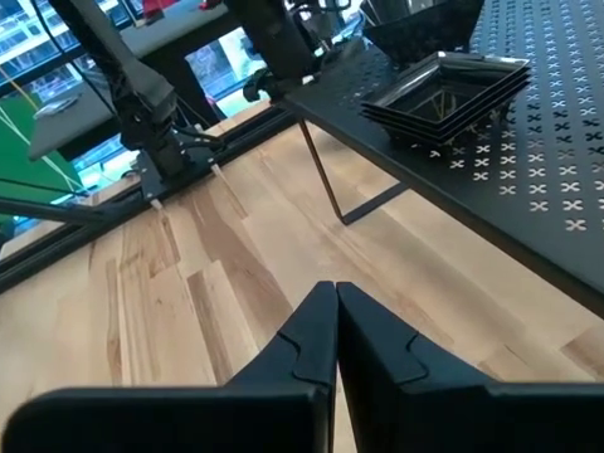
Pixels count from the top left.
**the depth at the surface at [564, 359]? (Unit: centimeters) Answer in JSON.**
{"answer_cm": 26.2}

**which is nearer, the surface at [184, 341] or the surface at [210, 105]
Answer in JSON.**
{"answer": "surface at [184, 341]"}

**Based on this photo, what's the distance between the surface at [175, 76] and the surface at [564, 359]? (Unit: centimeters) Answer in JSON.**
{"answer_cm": 100.3}

